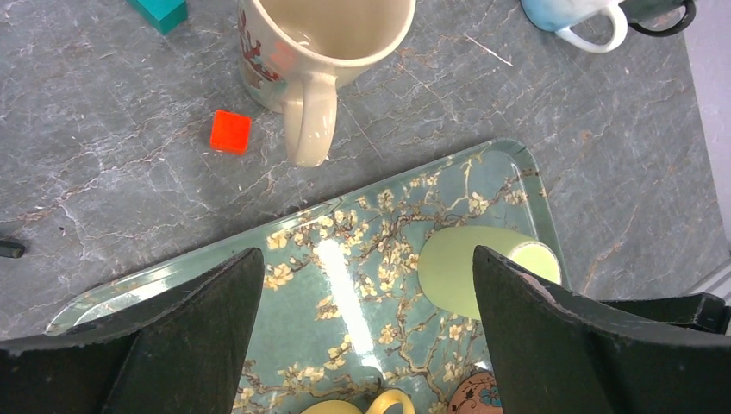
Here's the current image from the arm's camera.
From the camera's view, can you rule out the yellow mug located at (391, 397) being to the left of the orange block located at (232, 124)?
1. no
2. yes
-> 2
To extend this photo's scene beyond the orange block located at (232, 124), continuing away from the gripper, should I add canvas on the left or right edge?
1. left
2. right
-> 1
